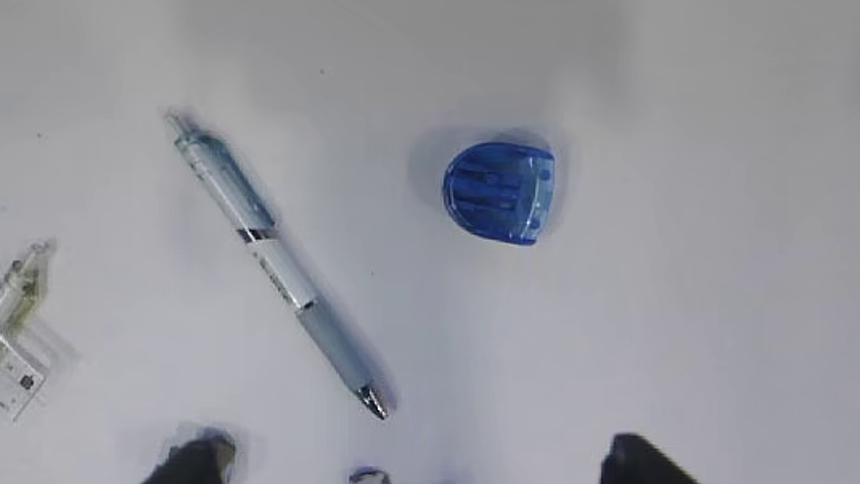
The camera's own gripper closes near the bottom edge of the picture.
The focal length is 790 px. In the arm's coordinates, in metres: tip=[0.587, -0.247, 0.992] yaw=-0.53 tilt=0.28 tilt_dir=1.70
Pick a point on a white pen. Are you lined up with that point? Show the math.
White pen: at (201, 148)
Spot straight below the gripper: (481, 256)
Error right in the picture: about -0.111 m
Error up in the picture: about 0.041 m
Picture right, in the arm's axes = (cos(yaw), sin(yaw)) = (cos(-0.53), sin(-0.53)) = (0.863, -0.506)
Picture up, in the arm's axes = (-sin(yaw), cos(yaw)) = (0.506, 0.863)
Move = error right * picture right + error up * picture up = -0.111 * (0.863, -0.506) + 0.041 * (0.506, 0.863) = (-0.075, 0.092) m
Target = tip + move = (0.587, -0.247) + (-0.075, 0.092) = (0.512, -0.155) m
Distance to move = sqrt((-0.075)^2 + 0.092^2) = 0.119 m
Lined up (within 0.02 m)? 0.119 >= 0.02, so no
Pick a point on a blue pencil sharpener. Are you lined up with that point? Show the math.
Blue pencil sharpener: at (497, 187)
Spot straight below the gripper: (481, 256)
Error right in the picture: about 0.006 m
Error up in the picture: about 0.028 m
Picture right, in the arm's axes = (cos(yaw), sin(yaw)) = (cos(-0.53), sin(-0.53)) = (0.863, -0.506)
Picture up, in the arm's axes = (-sin(yaw), cos(yaw)) = (0.506, 0.863)
Move = error right * picture right + error up * picture up = 0.006 * (0.863, -0.506) + 0.028 * (0.506, 0.863) = (0.019, 0.021) m
Target = tip + move = (0.587, -0.247) + (0.019, 0.021) = (0.606, -0.226) m
Distance to move = sqrt(0.019^2 + 0.021^2) = 0.028 m
Lined up (within 0.02 m)? 0.028 >= 0.02, so no
